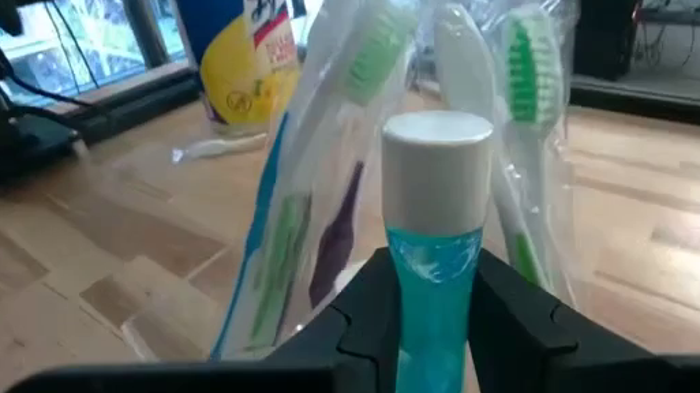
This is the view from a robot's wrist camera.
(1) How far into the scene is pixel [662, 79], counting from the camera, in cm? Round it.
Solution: roughly 240 centimeters
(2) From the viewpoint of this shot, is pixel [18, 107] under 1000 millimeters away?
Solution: yes
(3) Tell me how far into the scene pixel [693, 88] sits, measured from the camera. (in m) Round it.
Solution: roughly 2.26 meters
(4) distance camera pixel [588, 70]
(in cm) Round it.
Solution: roughly 263 centimeters
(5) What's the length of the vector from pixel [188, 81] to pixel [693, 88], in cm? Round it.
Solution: roughly 275 centimeters
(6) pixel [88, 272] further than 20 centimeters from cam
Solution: yes
